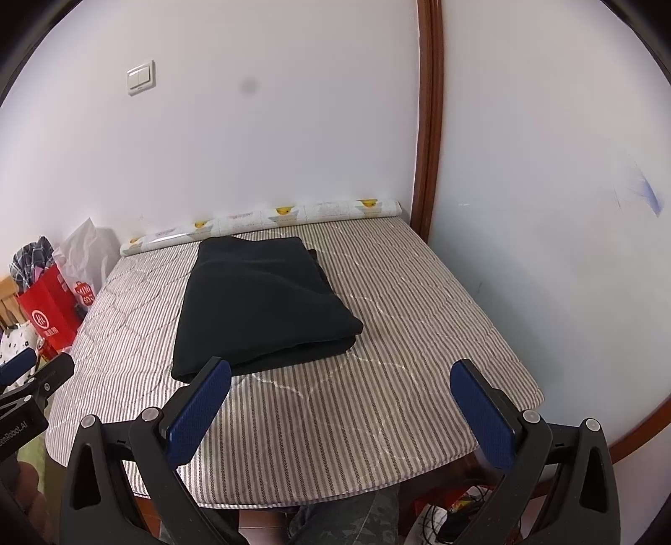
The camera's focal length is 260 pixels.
The distance between the lens and the surface at (504,247) is 514 millimeters.
In the real scene, the mattress at (399,335) and the surface at (386,336) are separated by 22 millimeters, point to point.
Relative to the camera, the mattress at (399,335) sits at a depth of 419 millimeters.
The estimated distance from the surface at (247,172) to the surface at (422,211) is 561 millimeters.
Along the optical axis, the surface at (247,172) lies beyond the surface at (386,336) by 217 millimeters.
The range from the camera to the surface at (489,99) is 405 millimeters.
The 3D distance between the surface at (550,312) and the surface at (309,304) comes to 497 millimeters.
